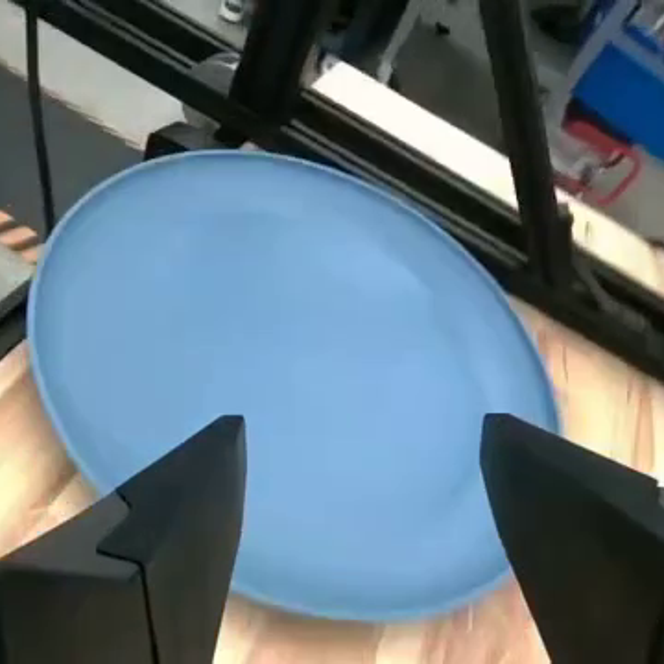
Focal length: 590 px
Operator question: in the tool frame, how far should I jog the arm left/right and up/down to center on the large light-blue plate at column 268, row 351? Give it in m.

0.028 metres left; 0.052 metres down

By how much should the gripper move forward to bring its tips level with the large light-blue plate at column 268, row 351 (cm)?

16.7 centimetres

